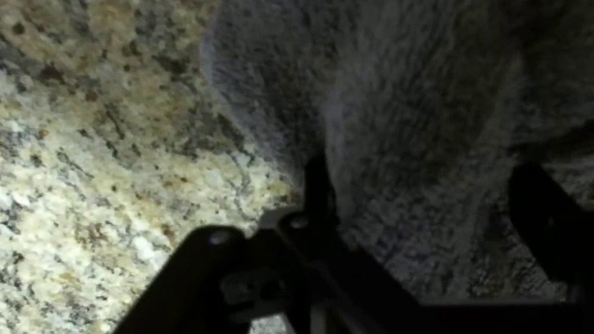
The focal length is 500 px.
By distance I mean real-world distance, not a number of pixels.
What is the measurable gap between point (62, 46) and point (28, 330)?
5.46 inches

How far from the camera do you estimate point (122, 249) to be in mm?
219

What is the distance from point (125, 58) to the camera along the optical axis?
0.180 metres

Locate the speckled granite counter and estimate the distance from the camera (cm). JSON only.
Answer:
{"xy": [31, 170], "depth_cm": 20.3}

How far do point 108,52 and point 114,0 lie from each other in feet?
0.062

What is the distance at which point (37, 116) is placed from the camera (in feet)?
0.631

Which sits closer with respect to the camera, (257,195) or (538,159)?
(538,159)

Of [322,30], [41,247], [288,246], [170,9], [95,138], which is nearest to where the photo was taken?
[288,246]

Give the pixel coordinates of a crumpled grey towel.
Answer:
(412, 54)

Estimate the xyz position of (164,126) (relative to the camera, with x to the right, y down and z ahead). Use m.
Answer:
(-0.050, -0.015, 0.192)

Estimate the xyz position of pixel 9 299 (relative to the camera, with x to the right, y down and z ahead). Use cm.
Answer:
(-12.6, 5.8, 23.5)

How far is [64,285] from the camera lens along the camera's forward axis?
0.230 metres

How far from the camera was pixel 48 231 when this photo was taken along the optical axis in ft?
0.710

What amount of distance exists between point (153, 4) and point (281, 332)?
153 millimetres

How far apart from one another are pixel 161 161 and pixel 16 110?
0.054 meters

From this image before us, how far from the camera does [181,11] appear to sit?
0.172 metres

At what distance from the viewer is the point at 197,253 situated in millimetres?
111

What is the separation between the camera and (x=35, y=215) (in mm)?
213

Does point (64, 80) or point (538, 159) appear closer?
point (538, 159)
